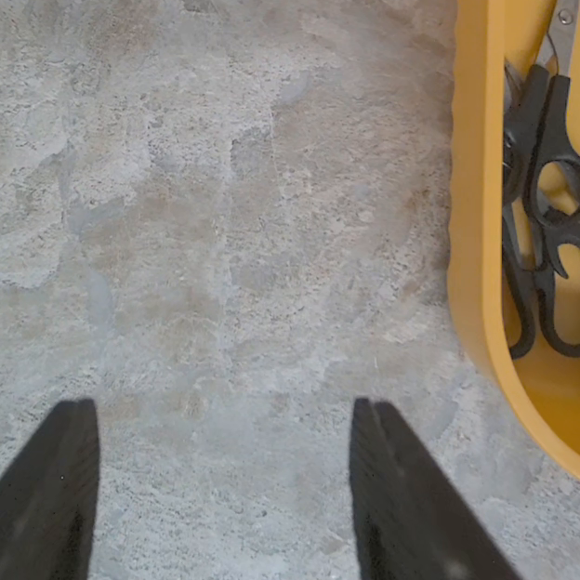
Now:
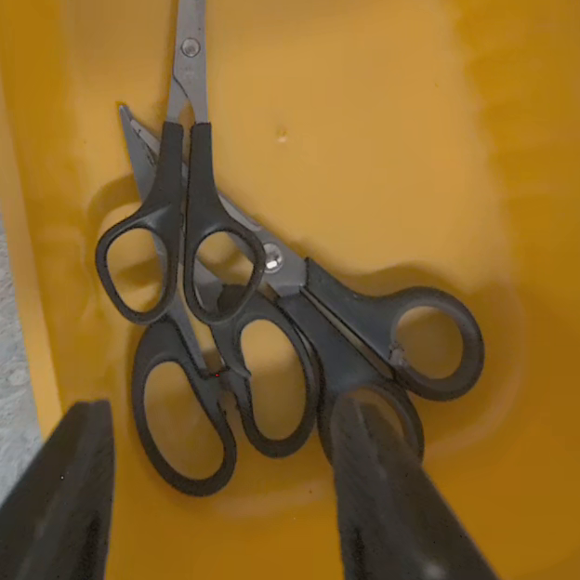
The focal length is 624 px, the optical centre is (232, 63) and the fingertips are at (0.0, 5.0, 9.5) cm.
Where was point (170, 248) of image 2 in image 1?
[516, 163]
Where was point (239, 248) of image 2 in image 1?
[569, 184]
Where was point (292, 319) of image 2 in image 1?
out of view
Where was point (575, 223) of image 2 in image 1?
out of view
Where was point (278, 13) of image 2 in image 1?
out of view
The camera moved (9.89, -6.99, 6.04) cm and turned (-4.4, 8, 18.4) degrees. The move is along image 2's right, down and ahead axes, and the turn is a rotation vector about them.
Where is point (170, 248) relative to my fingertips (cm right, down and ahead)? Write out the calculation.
In image 1: (516, 163)
Lens distortion: small
Corrected for the turn = (516, 163) rotated by (4.4, -8, -18.4) degrees = (425, 35)
Disparity in x = 425 - 170 = 255 px
Pixels from centre = 425 - 232 = 193 px
Depth = (focal length · move right - pixels from centre · move ahead) / disparity = (624 · 9.89 - 193 · 6.04) / 255 = (6171.36 - 1165.72) / 255 = 5005.64 / 255 = 19.6 cm
Right of the camera ≈ -1.9 cm
Down from the camera ≈ 5.4 cm
From the fingertips = (right, down, depth) - fingertips = (-1.9, 5.4, 19.6) - (0.0, 5.0, 9.5) = (-1.9, 0.4, 10.1) cm
Between the fingers? no
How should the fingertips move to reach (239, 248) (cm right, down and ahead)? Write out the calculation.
In image 1: (569, 184)
Lens distortion: small
Corrected for the turn = (569, 184) rotated by (4.4, -8, -18.4) degrees = (475, 39)
Disparity in x = 475 - 239 = 236 px
Pixels from centre = 475 - 232 = 243 px
Depth = (focal length · move right - pixels from centre · move ahead) / disparity = (624 · 9.89 - 243 · 6.04) / 236 = (6171.36 - 1467.72) / 236 = 4703.64 / 236 = 19.9 cm
Right of the camera ≈ 0.2 cm
Down from the camera ≈ 5.5 cm
From the fingertips = (right, down, depth) - fingertips = (0.2, 5.5, 19.9) - (0.0, 5.0, 9.5) = (0.2, 0.5, 10.4) cm
Between the fingers? no
